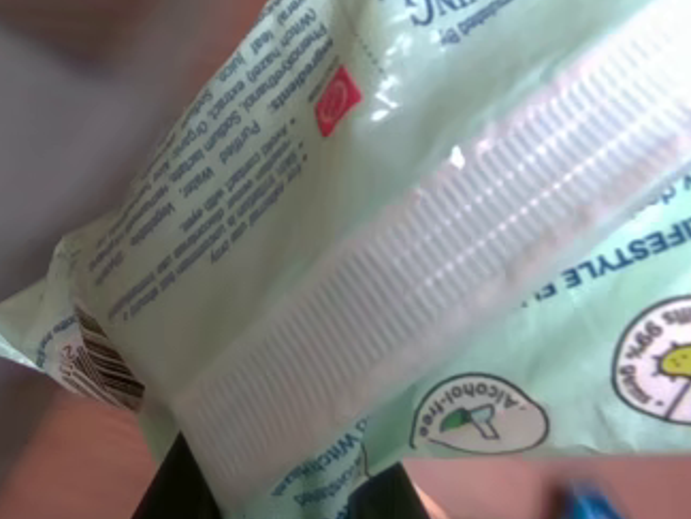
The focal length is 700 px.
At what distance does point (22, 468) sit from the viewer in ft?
1.47

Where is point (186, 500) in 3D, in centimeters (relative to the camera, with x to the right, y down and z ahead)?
(-1.7, 2.5, 7.2)

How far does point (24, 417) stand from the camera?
0.45m

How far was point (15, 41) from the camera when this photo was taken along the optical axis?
18.76 inches

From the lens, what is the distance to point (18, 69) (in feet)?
1.55

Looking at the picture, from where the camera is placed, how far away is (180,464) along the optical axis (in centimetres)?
8.0

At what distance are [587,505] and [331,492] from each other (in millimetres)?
427

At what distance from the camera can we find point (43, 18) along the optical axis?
484 millimetres

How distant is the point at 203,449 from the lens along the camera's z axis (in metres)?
0.07

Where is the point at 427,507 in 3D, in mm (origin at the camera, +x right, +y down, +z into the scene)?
(51, 159, 466)

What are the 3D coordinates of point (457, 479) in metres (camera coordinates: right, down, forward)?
(0.072, 0.144, 0.475)

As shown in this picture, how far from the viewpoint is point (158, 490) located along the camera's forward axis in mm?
74

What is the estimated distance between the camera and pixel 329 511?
0.07 m
